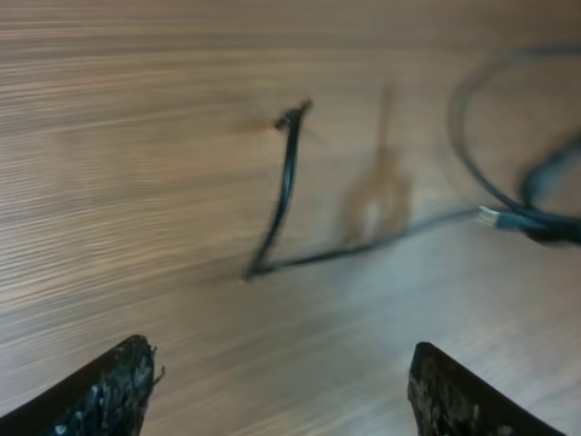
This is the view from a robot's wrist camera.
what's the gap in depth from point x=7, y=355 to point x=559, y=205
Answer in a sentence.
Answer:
The difference in camera distance, point x=559, y=205 minus point x=7, y=355, is 0.247 m.
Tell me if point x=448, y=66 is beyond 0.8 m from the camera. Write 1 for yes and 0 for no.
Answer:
0
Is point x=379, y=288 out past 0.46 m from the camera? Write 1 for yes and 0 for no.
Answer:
0
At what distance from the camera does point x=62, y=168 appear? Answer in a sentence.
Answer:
Measured from the camera, point x=62, y=168 is 0.246 m away.
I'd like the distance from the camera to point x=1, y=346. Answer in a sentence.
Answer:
The distance from the camera to point x=1, y=346 is 0.224 m.
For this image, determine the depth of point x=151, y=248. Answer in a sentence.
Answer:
From the lens, point x=151, y=248 is about 0.265 m away.
